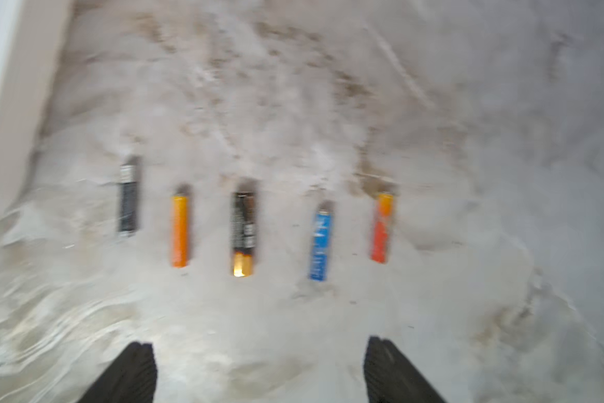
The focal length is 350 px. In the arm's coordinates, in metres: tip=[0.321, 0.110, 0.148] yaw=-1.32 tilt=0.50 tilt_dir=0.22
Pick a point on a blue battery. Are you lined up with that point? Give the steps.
Blue battery: at (322, 221)
Going straight down, the gripper lands at: (259, 251)
Error right in the picture ~ 0.040 m
Error up in the picture ~ 0.020 m
Picture right, in the arm's axes = (cos(yaw), sin(yaw)) = (cos(-1.32), sin(-1.32)) = (0.248, -0.969)
Picture up, in the arm's axes = (-sin(yaw), cos(yaw)) = (0.969, 0.248)
Move = error right * picture right + error up * picture up = 0.040 * (0.248, -0.969) + 0.020 * (0.969, 0.248) = (0.029, -0.034) m
Goal = tip + move = (0.321, 0.110) + (0.029, -0.034) = (0.350, 0.076) m
Length of the move = sqrt(0.029**2 + (-0.034)**2) = 0.045 m
Lined up (within 0.02 m)? 0.045 >= 0.02, so no
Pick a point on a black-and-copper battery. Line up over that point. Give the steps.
Black-and-copper battery: at (243, 208)
Going straight down, the gripper lands at: (259, 251)
Error right in the picture ~ -0.011 m
Error up in the picture ~ 0.027 m
Picture right, in the arm's axes = (cos(yaw), sin(yaw)) = (cos(-1.32), sin(-1.32)) = (0.248, -0.969)
Picture up, in the arm's axes = (-sin(yaw), cos(yaw)) = (0.969, 0.248)
Move = error right * picture right + error up * picture up = -0.011 * (0.248, -0.969) + 0.027 * (0.969, 0.248) = (0.023, 0.017) m
Goal = tip + move = (0.321, 0.110) + (0.023, 0.017) = (0.344, 0.127) m
Length of the move = sqrt(0.023**2 + 0.017**2) = 0.029 m
Lined up before the move (within 0.02 m)? 0.029 >= 0.02, so no
